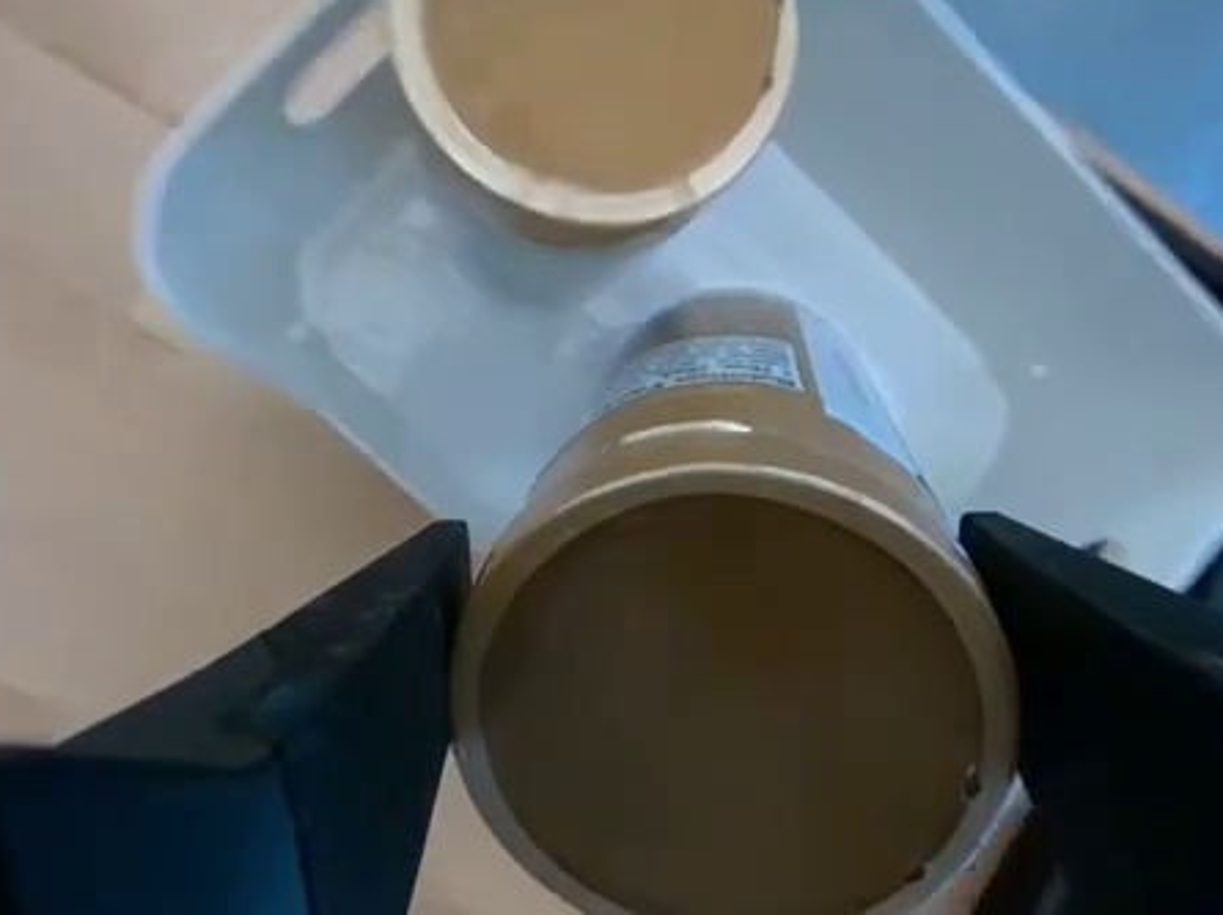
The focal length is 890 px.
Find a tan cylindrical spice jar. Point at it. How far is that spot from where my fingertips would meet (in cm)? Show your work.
Where the fingertips would meet: at (710, 577), depth ≈ 10.9 cm
Tan cylindrical spice jar: at (737, 677), depth ≈ 8.8 cm
Ahead = object depth − fingertip depth = 8.8 − 10.9 = -2.1 cm
Right of the fingertips ≈ 0.1 cm
Down from the fingertips ≈ 0.6 cm
Distance = √(ahead² + right² + down²) = √((-2.1)² + 0.1² + 0.6²) = 2.2 cm
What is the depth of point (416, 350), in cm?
23.3
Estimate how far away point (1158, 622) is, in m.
0.077
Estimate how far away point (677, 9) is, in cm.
13.0
